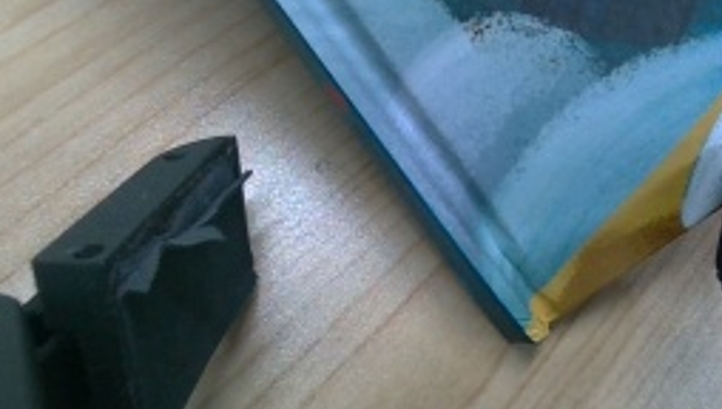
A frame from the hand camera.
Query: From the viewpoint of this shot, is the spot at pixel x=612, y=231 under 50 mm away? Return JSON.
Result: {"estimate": false}
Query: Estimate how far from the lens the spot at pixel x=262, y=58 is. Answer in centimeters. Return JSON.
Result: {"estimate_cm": 12.3}
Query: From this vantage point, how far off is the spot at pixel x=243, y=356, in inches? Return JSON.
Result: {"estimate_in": 4.1}
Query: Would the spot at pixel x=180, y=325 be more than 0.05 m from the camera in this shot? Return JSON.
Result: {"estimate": true}
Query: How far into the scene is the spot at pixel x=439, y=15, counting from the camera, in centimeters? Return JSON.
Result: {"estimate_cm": 10.8}
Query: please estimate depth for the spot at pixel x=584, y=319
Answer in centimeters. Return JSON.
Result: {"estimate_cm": 10.8}
